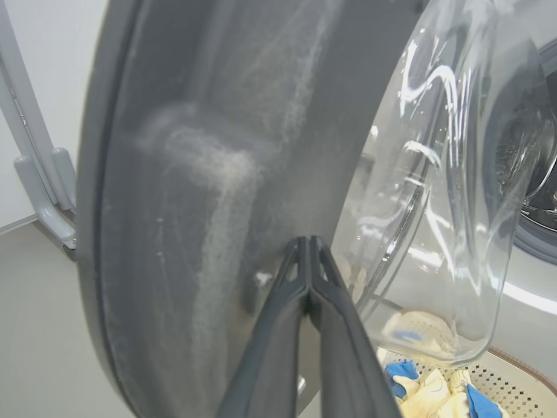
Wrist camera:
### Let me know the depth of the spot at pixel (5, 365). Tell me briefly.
21.4in.

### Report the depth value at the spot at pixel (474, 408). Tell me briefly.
It's roughly 17.3in from the lens.

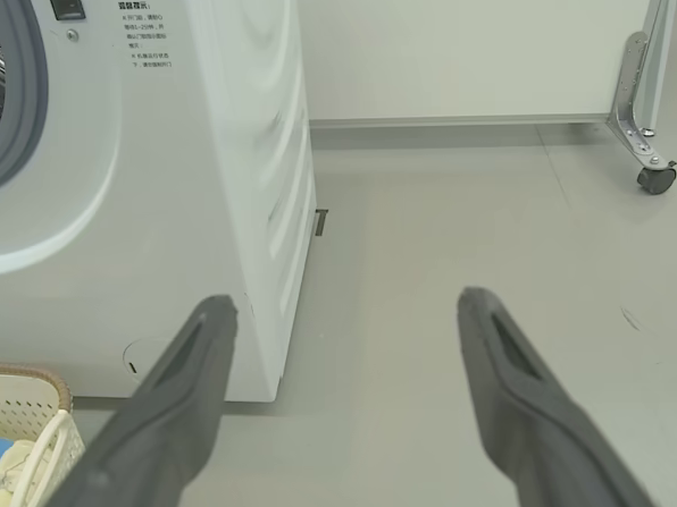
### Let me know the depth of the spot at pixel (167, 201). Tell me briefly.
19.0in.

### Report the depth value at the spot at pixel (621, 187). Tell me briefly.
It's roughly 39.4in from the lens.

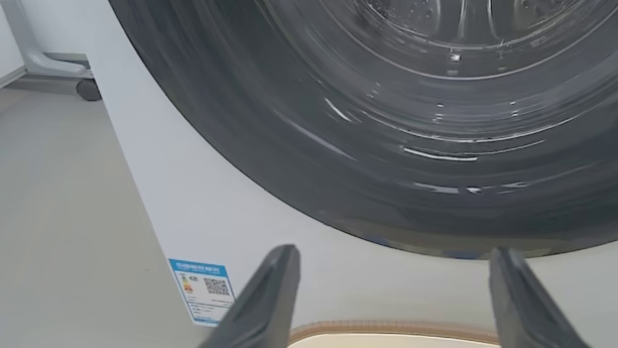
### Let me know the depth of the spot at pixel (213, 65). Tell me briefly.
14.3in.

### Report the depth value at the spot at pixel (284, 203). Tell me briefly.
It's roughly 17.7in from the lens.

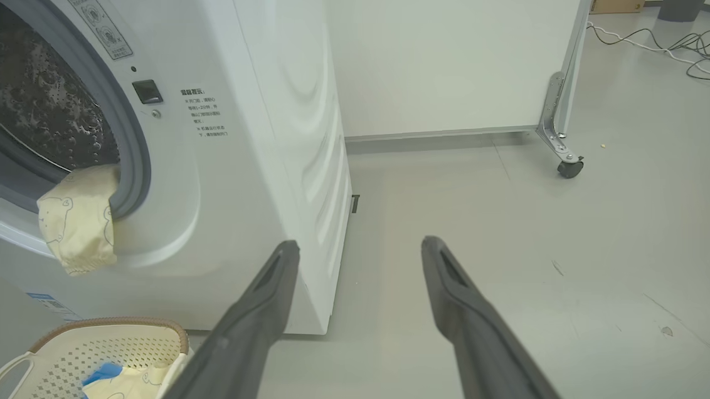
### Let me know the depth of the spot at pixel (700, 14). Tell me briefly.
75.4in.

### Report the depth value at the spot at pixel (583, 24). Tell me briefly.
It's roughly 30.1in from the lens.

